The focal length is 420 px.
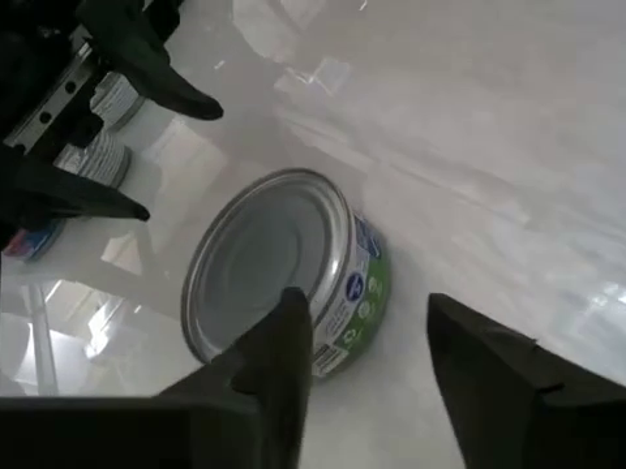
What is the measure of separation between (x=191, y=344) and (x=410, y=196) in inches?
4.20

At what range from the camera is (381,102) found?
0.218 m

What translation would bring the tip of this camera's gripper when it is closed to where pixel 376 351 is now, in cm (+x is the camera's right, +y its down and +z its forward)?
(0.8, 2.4, 4.5)

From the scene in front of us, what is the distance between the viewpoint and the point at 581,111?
147 millimetres

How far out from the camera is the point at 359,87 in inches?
9.28

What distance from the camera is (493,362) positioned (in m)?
0.069

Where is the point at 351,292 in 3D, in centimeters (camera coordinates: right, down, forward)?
(1.3, 1.9, 13.8)

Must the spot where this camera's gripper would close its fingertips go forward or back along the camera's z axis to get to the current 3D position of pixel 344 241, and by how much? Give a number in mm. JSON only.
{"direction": "forward", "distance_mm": 30}

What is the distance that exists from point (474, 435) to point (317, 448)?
88mm

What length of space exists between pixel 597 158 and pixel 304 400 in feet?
0.406

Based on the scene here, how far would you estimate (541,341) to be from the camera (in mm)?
121

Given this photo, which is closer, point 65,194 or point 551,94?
point 551,94

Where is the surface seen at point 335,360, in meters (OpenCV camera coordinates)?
(0.008, 0.045, 0.151)

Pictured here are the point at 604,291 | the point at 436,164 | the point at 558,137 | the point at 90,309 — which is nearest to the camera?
the point at 604,291

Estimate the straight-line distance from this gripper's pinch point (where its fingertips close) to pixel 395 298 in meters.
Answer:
0.053

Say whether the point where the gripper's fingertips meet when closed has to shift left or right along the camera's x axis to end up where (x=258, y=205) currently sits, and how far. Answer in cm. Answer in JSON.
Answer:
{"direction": "left", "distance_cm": 3.8}

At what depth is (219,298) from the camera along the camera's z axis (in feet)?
0.539

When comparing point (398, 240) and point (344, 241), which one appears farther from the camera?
point (398, 240)

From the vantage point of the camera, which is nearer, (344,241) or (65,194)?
(344,241)

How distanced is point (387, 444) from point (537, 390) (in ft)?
0.300

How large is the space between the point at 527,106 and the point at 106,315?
28.2 centimetres

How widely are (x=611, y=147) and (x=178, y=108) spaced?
188 mm

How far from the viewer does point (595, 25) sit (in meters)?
0.160

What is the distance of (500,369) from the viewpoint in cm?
6.7

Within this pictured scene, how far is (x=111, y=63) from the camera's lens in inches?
8.87

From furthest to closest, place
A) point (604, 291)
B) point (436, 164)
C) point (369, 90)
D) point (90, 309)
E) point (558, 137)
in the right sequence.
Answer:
point (90, 309) > point (369, 90) > point (436, 164) > point (558, 137) > point (604, 291)

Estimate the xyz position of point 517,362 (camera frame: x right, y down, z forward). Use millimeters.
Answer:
(33, 21, 66)
